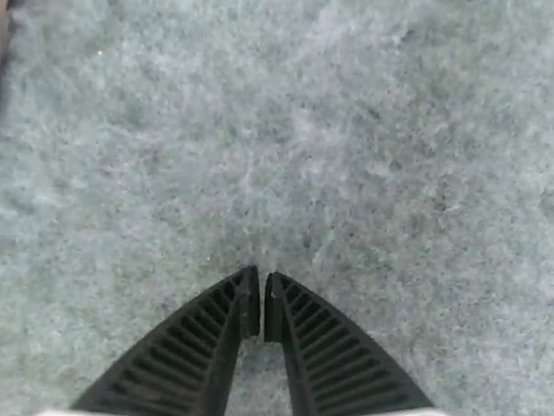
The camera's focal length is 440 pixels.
Q: Give me the depth of point (371, 291).
A: Approx. 133 mm.
Q: Depth reading at point (126, 6)?
A: Approx. 122 mm.
Q: What's the depth of point (40, 248) in this frame?
A: Approx. 120 mm.
Q: What is the true 3D distance from point (293, 94) to point (165, 7)?
A: Approx. 42 mm.
Q: Checking: how far is point (519, 214) from my camera right now?
A: Approx. 139 mm.
Q: What is the depth value of point (165, 7)?
A: Approx. 123 mm.
Q: Less than 200 mm from the camera: is that where point (293, 94) is?
A: Yes.
Q: does point (553, 301) exceed 280 mm in distance from the camera
A: No.
